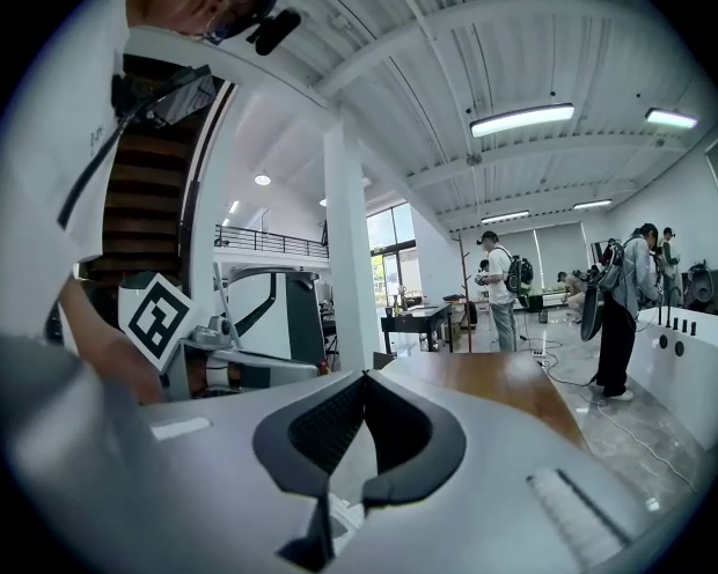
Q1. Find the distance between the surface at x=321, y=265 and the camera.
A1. approximately 690.1 centimetres

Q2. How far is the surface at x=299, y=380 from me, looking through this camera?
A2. approximately 15.1 centimetres

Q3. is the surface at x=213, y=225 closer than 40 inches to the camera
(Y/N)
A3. Y

